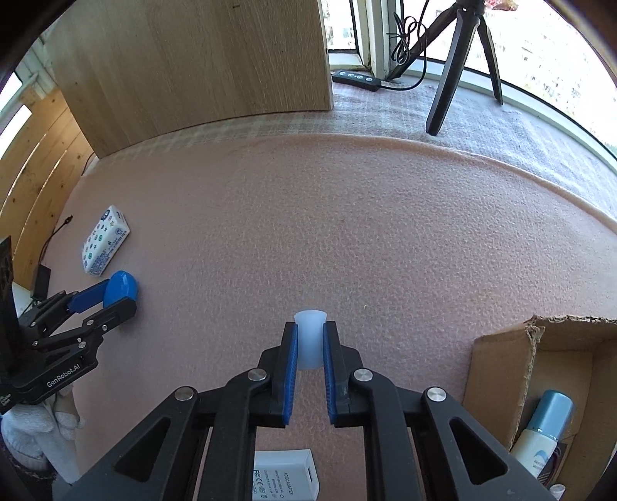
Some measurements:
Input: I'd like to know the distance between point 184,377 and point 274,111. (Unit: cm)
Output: about 29 cm
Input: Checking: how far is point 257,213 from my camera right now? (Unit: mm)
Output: about 188 mm
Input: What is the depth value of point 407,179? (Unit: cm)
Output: about 18 cm
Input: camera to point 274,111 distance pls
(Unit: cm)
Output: about 24 cm
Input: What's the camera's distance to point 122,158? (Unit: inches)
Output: about 12 in
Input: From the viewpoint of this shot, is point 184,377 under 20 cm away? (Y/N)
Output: Y
